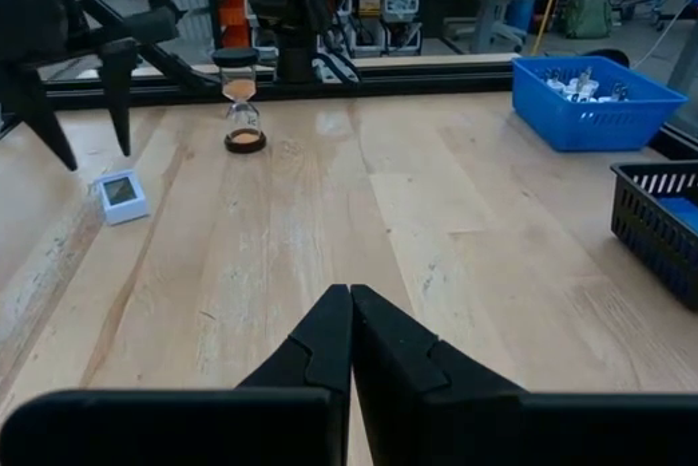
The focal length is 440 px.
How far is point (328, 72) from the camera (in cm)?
60.0
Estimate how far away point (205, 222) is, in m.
0.366
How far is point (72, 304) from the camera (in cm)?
29.3
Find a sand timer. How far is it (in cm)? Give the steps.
Pixel: (237, 59)
Edges: (234, 48), (244, 152)
Span in pixels = sqrt((244 - 234)^2 + (152 - 48)^2) = 104 px
Real span ≈ 10.3 cm
Depth = focal length * real span / span in pixels = 440 * 10.3 / 104 = 43.6 cm
